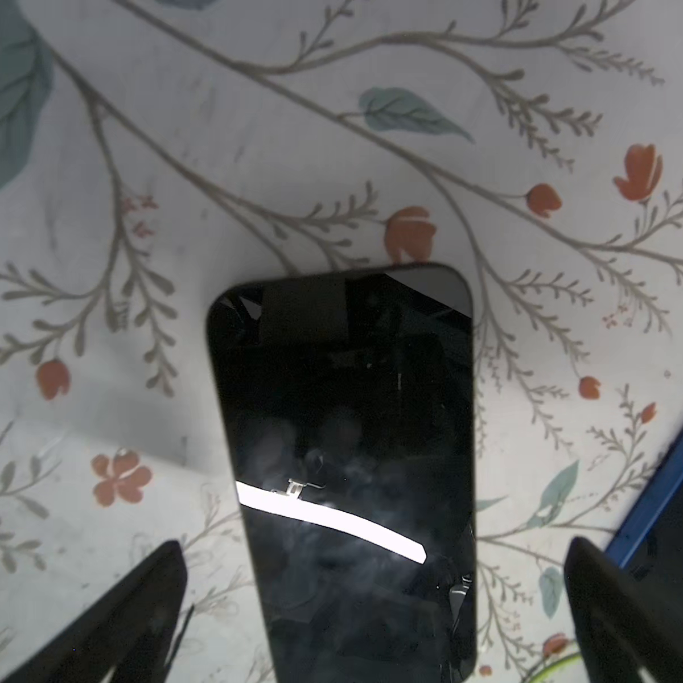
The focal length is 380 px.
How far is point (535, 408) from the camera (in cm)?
12.8
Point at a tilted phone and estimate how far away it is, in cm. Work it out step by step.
Pixel: (345, 444)
Edges: (234, 475), (473, 473)
Size in pixels = sqrt((473 - 234)^2 + (475 - 473)^2) = 239 px
Real size ≈ 7.3 cm
Depth = focal length * real size / size in pixels = 380 * 7.3 / 239 = 11.6 cm
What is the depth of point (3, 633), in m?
0.11
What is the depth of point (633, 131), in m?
0.11
